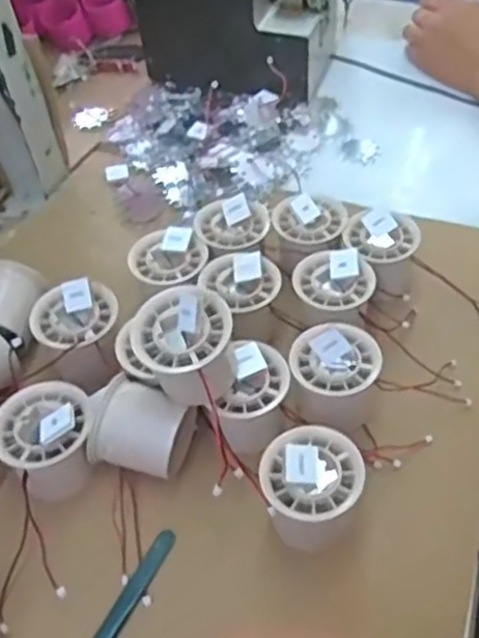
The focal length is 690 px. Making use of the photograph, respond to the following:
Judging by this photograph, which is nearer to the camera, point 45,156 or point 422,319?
point 422,319

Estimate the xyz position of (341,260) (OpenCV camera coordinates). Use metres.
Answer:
(0.072, -0.041, 0.484)

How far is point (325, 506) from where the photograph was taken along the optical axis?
0.379 meters

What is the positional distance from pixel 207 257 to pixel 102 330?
0.305 ft

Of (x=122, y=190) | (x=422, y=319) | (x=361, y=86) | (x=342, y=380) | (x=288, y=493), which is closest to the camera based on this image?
(x=288, y=493)

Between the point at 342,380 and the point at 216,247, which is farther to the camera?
the point at 216,247

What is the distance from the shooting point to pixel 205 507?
1.399 ft

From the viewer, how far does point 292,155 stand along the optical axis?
2.125 ft

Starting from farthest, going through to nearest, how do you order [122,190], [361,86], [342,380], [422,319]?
[361,86] > [122,190] > [422,319] > [342,380]

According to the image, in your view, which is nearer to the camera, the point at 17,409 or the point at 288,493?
the point at 288,493

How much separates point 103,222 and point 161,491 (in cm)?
26.9

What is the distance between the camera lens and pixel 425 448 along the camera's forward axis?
17.26 inches

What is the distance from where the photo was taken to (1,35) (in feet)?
1.764

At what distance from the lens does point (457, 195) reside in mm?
618

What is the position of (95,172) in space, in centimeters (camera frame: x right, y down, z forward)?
(-13.3, -13.6, 65.2)

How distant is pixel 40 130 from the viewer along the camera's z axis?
0.607 meters

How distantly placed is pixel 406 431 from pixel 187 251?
199mm

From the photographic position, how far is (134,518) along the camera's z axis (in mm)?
426

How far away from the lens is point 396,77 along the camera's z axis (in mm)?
747

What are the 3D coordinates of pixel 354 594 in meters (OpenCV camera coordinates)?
(0.065, 0.154, 0.395)

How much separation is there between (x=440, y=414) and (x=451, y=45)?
17.26 inches

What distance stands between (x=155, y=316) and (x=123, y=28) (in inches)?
21.82

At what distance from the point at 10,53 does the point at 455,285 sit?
1.281 ft
